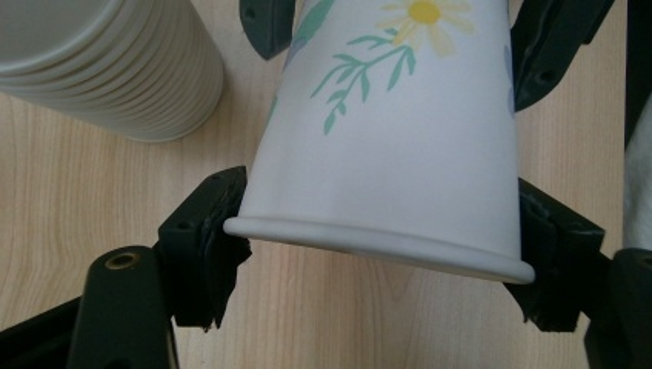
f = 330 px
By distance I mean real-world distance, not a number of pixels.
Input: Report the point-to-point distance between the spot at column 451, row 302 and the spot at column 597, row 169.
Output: 11.3 centimeters
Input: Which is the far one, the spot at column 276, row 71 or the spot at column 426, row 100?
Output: the spot at column 276, row 71
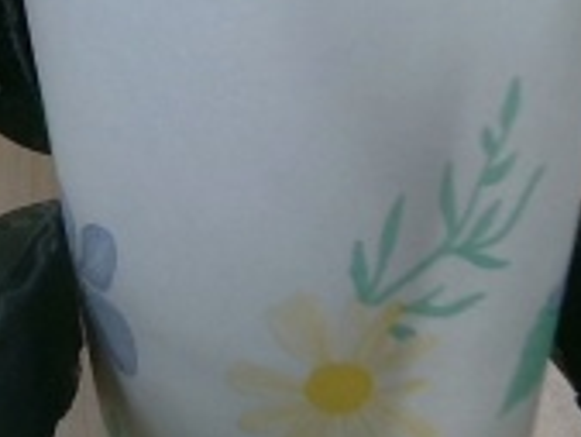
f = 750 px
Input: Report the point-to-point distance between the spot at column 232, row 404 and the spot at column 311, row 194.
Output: 2.2 centimeters
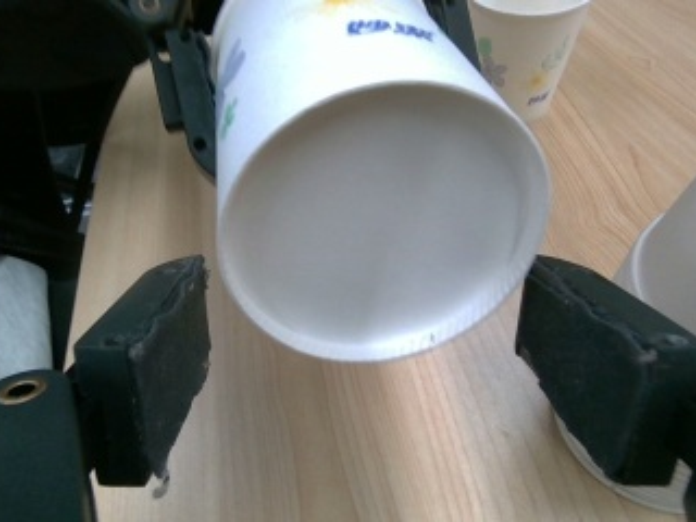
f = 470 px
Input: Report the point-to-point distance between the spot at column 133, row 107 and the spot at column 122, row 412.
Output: 39.0 centimeters
